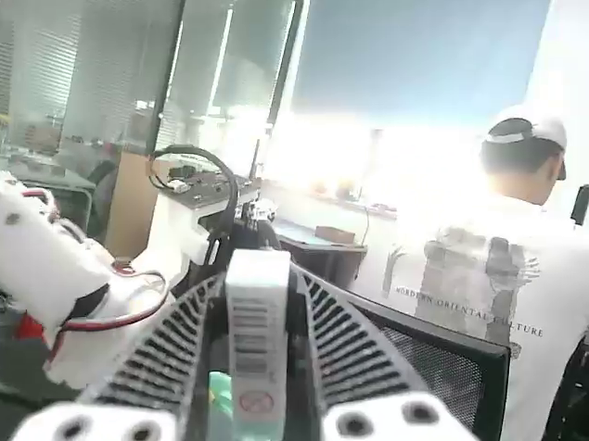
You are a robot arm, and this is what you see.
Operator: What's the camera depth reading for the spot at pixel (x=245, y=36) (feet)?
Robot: 9.9 ft
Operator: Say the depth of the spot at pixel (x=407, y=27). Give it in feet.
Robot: 8.3 ft
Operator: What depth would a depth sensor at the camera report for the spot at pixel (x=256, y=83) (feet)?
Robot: 10.3 ft
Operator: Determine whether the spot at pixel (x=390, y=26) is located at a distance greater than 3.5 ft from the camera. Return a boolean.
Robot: true
